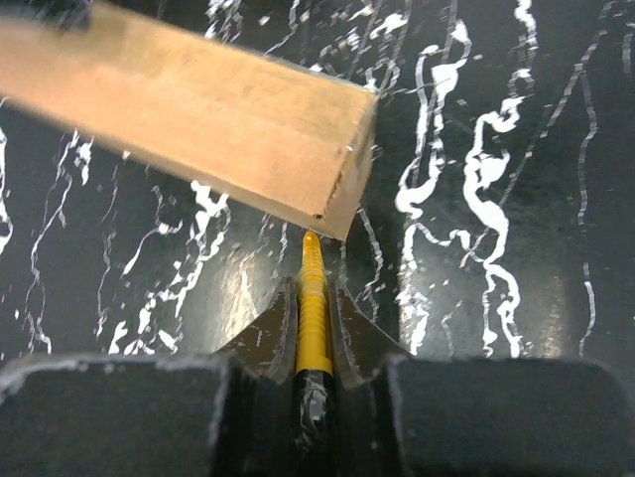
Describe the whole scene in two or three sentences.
A dark gripper at the bottom of the view has a yellow, ridged, rod-like item between its fingers, pointing up the picture. Its tip is by the corner of a brown cardboard-like object that extends in from the upper left. Behind them is a glossy black surface with white marble-like veins.
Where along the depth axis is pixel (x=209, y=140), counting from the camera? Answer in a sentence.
From the viewpoint of this photo, pixel (x=209, y=140) is 15.4 cm away.
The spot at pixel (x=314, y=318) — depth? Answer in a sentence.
Relative to the camera, the spot at pixel (x=314, y=318) sits at a depth of 11.5 cm.
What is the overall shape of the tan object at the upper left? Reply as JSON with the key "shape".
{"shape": "long rectangular box"}
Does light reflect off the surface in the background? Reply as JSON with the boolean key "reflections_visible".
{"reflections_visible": true}
